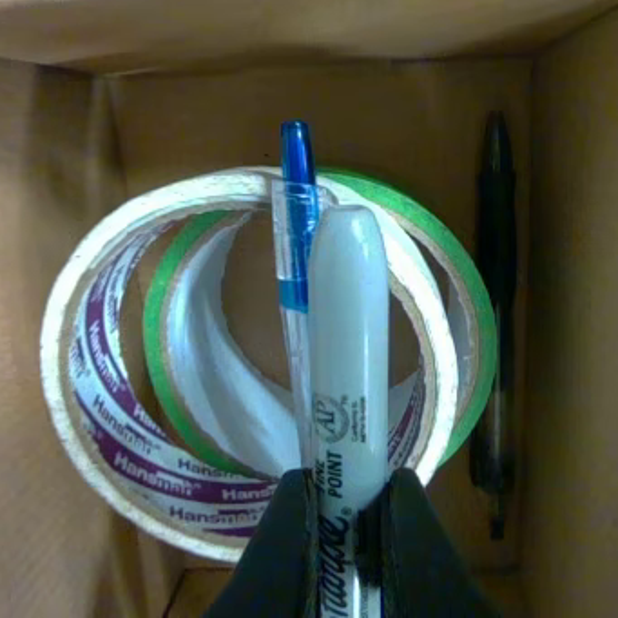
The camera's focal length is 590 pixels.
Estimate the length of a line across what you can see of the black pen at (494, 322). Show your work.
Physical span ~ 14.4 cm
Endpoints: (491, 528), (499, 113)
Span in pixels = sqrt((499 - 491)**2 + (528 - 113)**2) = 415 px
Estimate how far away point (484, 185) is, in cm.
17.9
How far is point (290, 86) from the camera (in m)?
0.178
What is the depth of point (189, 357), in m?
0.162
